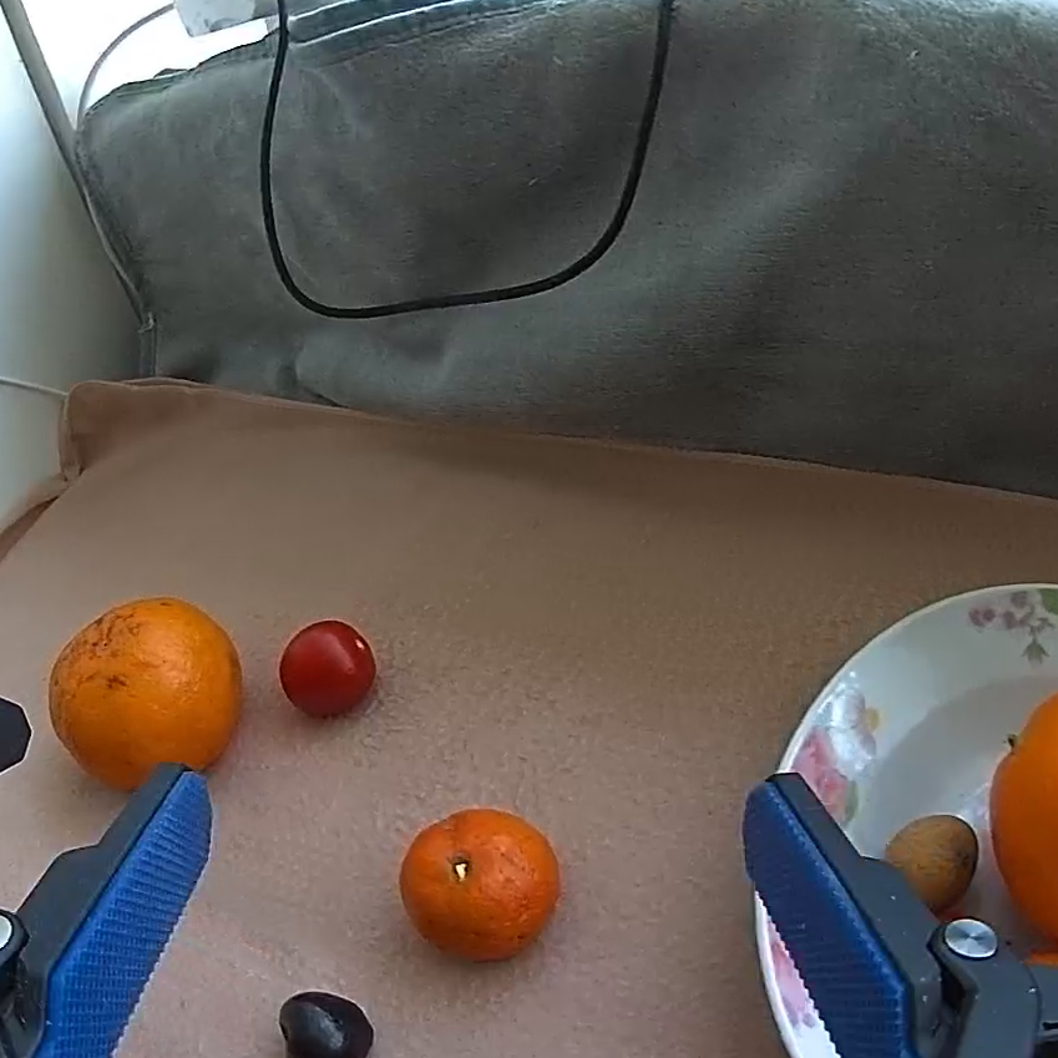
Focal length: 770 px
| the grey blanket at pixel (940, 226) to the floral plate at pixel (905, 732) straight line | 14.3 cm |
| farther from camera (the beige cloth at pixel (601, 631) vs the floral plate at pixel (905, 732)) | the beige cloth |
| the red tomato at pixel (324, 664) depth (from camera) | 25.0 cm |
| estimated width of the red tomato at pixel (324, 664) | 3.3 cm |
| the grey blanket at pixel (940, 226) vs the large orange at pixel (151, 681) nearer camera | the grey blanket |
